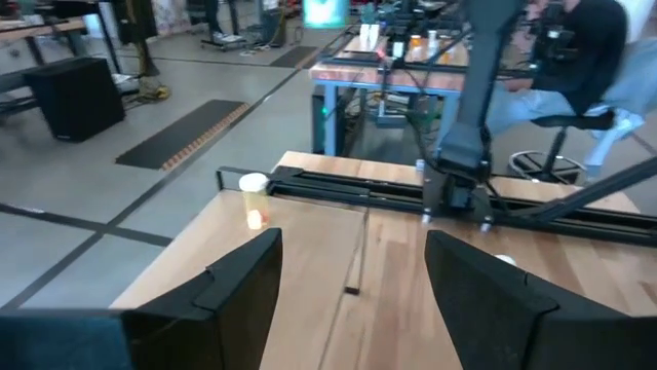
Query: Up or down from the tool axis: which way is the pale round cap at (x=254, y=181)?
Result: For pointing at the pale round cap at (x=254, y=181), the required vertical shift in the gripper frame is down.
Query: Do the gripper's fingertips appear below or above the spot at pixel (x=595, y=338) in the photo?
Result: The gripper's fingertips appear above the spot at pixel (x=595, y=338) in the photo.
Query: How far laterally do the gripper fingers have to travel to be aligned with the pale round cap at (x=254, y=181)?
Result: For the pale round cap at (x=254, y=181): 9.5 cm left.
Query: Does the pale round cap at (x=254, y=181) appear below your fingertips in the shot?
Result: No.
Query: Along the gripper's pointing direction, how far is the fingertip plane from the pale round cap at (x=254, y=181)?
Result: 24.6 cm ahead.
